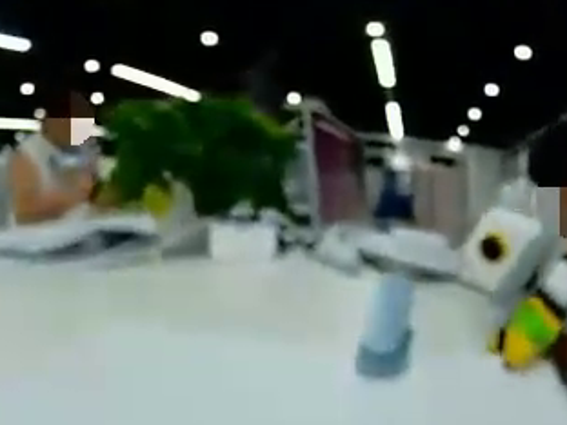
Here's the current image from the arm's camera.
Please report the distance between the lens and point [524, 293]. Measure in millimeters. ~272mm
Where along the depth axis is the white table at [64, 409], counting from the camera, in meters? ~0.143m
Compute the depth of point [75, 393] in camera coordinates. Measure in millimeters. ~158mm
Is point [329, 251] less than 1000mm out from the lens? yes
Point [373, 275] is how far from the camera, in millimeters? ~512mm
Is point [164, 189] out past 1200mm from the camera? no
